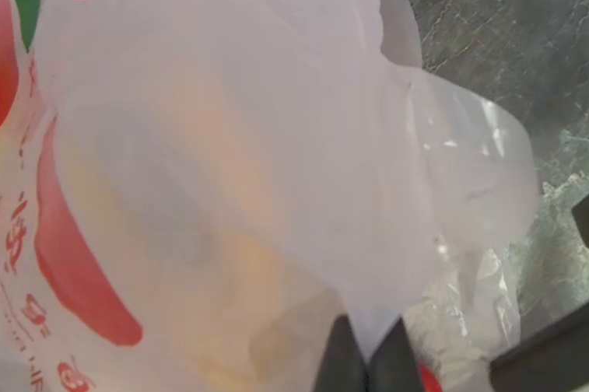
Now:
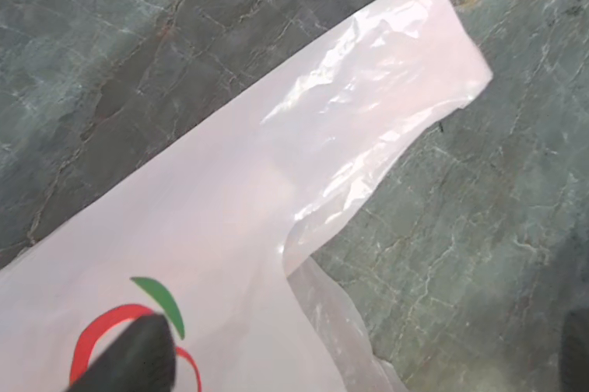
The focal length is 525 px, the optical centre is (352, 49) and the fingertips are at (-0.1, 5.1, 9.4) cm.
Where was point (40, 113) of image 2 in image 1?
out of view
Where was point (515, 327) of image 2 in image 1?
[567, 36]
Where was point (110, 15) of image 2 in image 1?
out of view
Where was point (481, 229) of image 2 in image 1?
out of view
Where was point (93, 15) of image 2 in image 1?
out of view
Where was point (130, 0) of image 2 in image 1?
out of view
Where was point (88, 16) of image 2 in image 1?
out of view
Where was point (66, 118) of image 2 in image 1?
out of view
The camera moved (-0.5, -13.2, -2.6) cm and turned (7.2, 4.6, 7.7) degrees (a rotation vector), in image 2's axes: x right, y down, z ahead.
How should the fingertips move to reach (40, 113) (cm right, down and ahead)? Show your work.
Same point in image 1: out of view, so can't triangulate
Depth by eye ≈ 29.2 cm
Right of the camera ≈ -17.4 cm
Down from the camera ≈ 3.3 cm
Offset = (right, down, depth) - fingertips = (-17.4, 3.3, 29.2) - (-0.1, 5.1, 9.4) = (-17.3, -1.8, 19.8) cm
If I closed now, would that point be between the fingertips? no
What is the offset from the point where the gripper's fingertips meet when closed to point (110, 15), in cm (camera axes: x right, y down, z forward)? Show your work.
Same point in image 1: out of view, so can't triangulate
Depth by eye ≈ 30.5 cm
Right of the camera ≈ -14.1 cm
Down from the camera ≈ -1.8 cm
Offset = (right, down, depth) - fingertips = (-14.1, -1.8, 30.5) - (-0.1, 5.1, 9.4) = (-14.0, -6.9, 21.1) cm
If I closed now, would that point be between the fingertips? no
